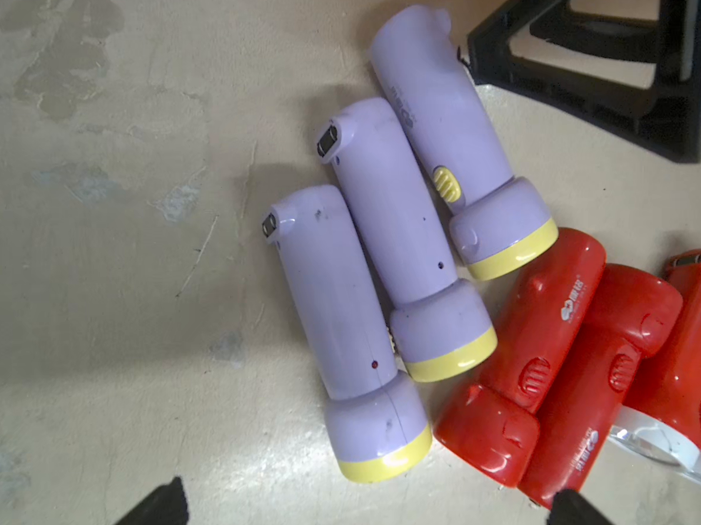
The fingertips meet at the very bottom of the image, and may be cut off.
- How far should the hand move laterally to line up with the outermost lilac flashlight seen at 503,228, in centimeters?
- 5.9cm to the right
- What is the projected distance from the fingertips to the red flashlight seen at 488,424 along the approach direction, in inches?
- 2.8in
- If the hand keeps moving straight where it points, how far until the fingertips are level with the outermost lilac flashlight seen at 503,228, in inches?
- 4.2in
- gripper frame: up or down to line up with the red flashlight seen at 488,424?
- Down
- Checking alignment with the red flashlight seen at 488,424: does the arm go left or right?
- Right
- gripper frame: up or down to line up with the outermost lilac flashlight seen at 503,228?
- Up
